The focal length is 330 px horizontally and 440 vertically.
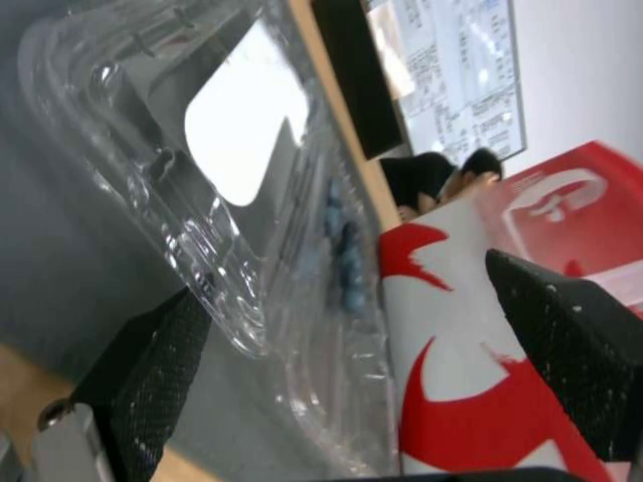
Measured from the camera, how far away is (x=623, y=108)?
248.7cm

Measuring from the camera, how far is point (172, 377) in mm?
85

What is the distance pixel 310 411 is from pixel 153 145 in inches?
4.94

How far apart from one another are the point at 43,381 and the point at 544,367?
0.425 feet

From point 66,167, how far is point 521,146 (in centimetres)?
327.0

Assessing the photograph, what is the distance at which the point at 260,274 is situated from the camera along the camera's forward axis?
170 mm

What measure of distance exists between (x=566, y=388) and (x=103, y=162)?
0.468 feet

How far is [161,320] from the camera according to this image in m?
0.084

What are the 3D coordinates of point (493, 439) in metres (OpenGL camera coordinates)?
(0.149, -0.125, -0.276)

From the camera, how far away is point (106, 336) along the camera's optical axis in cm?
9.2

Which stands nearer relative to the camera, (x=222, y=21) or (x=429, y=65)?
(x=222, y=21)

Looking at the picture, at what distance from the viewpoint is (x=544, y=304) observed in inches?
3.49

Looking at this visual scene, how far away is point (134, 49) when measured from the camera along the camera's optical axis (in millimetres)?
130

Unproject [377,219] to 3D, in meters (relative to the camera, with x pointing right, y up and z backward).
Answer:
(0.096, 0.031, -0.537)

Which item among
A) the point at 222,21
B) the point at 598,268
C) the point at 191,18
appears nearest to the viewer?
the point at 191,18

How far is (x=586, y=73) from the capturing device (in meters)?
2.418

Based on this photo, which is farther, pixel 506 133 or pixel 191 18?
pixel 506 133

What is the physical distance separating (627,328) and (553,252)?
29.1cm

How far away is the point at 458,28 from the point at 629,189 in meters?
2.518

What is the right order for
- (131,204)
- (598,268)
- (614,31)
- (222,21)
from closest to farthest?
(131,204), (222,21), (598,268), (614,31)

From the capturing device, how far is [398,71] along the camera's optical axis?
56.8 centimetres

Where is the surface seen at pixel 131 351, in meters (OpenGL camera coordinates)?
(-0.044, -0.019, -0.076)
